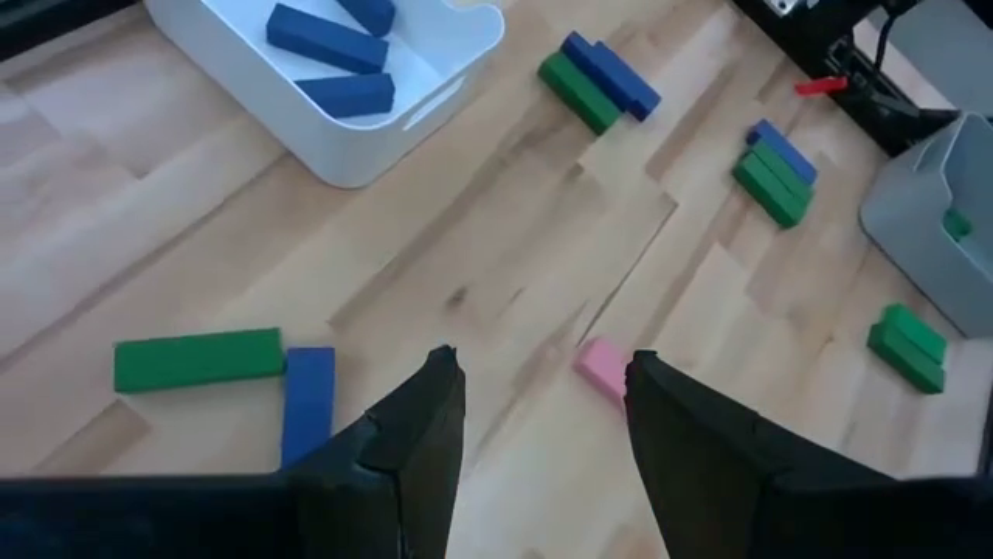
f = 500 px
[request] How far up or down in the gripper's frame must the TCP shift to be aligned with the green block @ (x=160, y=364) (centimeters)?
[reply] In the gripper frame, the vertical correction needed to align with the green block @ (x=160, y=364) is 6.6 cm down.
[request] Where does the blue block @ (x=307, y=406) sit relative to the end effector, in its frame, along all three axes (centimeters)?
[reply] 11.2 cm to the left, 9.5 cm down and 12.9 cm forward.
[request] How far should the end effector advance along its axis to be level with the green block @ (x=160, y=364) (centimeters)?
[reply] Around 12.2 cm to go.
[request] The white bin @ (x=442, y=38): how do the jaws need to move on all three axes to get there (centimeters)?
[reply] The move is 5.1 cm to the left, 9.7 cm up and 28.3 cm forward.
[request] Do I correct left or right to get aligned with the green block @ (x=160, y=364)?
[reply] Left for the green block @ (x=160, y=364).
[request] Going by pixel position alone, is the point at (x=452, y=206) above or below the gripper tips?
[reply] In the photo, the point at (x=452, y=206) is above the gripper tips.
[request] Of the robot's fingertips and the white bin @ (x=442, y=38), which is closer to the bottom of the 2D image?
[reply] The robot's fingertips are closer to the bottom edge than the white bin @ (x=442, y=38).
